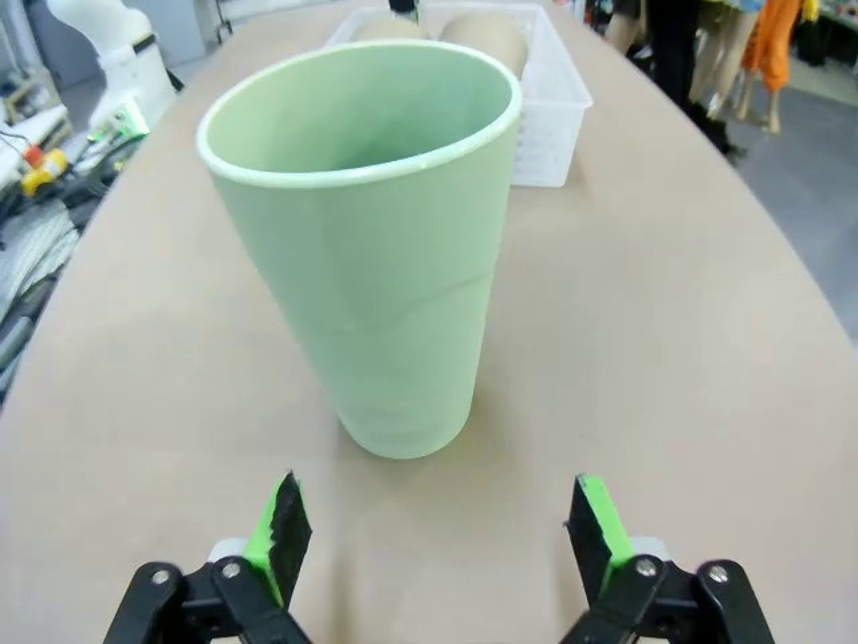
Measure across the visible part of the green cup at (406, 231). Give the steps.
Physical span: about 7.2 cm
Opposite edges: (275, 298), (511, 179)
Span in pixels = sqrt((511 - 275)^2 + (298 - 179)^2) = 264 px
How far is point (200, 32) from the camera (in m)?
2.961
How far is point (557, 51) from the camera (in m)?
0.352
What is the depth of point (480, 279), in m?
0.138
